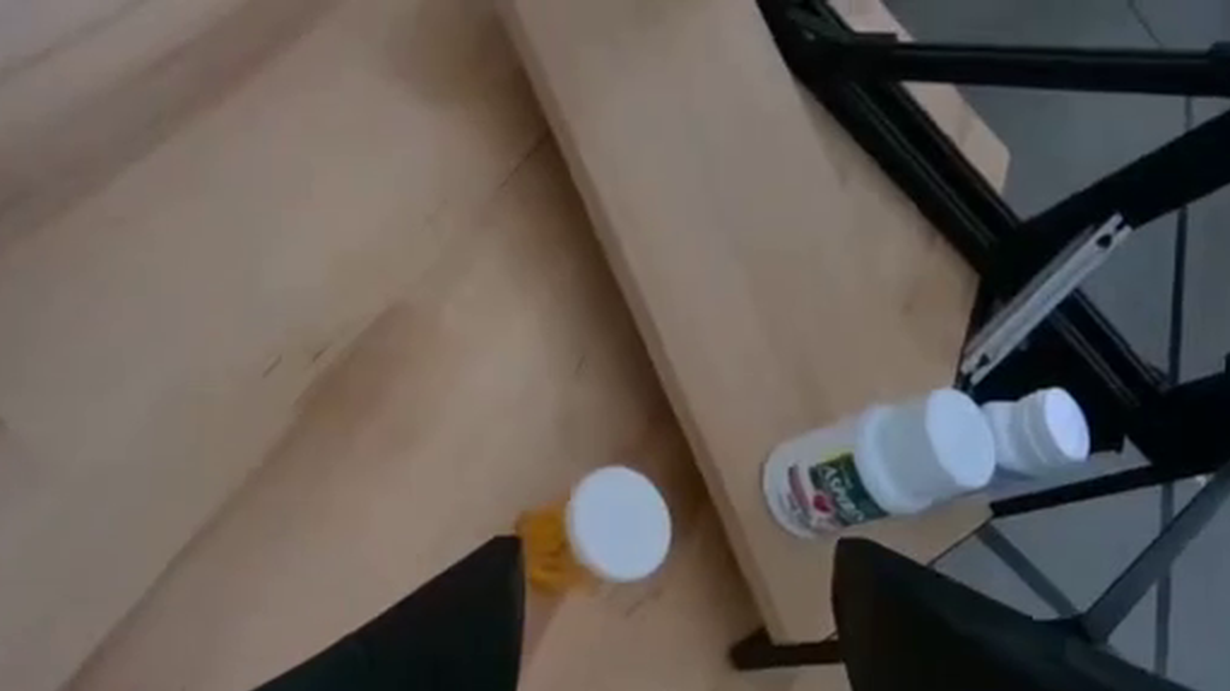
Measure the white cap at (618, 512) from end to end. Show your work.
Real size: about 4.5 cm
Edge pixels: (618, 468), (618, 581)
Apparent size = 581 - 468 = 113 px
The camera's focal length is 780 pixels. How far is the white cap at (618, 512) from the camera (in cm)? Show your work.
Depth = focal length * real size / apparent size = 780 * 4.5 / 113 = 31.1 cm
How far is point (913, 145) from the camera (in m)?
0.63
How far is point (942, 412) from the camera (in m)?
0.32
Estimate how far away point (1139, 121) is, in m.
3.35
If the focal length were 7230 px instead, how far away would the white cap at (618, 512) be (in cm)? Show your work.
Depth = focal length * real size / apparent size = 7230 * 4.5 / 113 = 287.9 cm
